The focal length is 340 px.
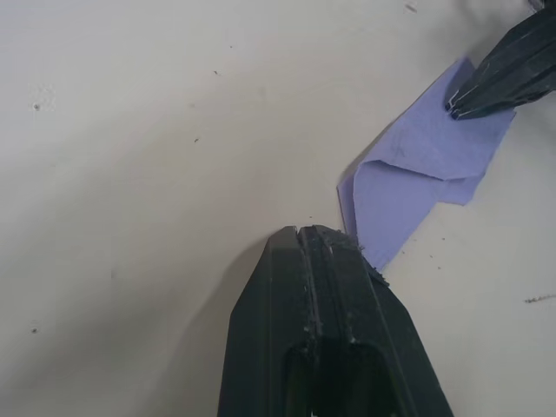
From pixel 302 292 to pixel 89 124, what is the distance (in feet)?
0.252

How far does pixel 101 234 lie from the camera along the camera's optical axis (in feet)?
0.283

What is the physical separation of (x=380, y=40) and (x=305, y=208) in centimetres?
9.8

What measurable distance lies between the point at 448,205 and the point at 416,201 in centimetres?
1.6

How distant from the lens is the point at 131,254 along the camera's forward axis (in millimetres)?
86

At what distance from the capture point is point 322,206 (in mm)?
109

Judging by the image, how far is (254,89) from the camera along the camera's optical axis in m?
0.118

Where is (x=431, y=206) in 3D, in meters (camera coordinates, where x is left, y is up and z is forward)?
(-0.056, 0.000, 0.125)

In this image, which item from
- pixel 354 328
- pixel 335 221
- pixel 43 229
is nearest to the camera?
pixel 354 328

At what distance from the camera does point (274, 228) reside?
0.101 m

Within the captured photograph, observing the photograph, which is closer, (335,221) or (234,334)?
(234,334)

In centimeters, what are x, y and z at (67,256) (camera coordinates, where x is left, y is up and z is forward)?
(5.1, -1.2, 8.2)

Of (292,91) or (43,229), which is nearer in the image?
(43,229)

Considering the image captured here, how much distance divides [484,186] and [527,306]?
0.158 feet

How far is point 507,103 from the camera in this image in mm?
153

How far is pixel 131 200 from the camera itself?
9.1 cm

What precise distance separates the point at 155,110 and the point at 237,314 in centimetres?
6.8

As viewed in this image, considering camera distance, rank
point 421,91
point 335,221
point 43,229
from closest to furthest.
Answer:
point 43,229 < point 335,221 < point 421,91

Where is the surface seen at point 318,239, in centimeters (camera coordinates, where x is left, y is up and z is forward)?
(-0.9, -0.7, 8.1)

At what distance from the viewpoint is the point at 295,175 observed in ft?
0.361

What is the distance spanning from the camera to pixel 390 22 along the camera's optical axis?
163 millimetres

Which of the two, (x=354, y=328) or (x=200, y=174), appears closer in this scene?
(x=354, y=328)
